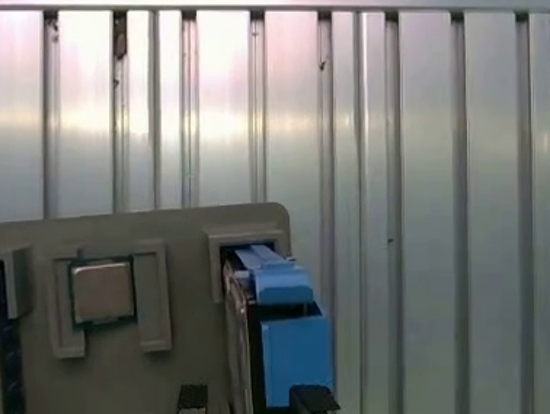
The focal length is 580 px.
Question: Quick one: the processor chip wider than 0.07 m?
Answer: Nope.

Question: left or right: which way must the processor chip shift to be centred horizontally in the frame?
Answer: right

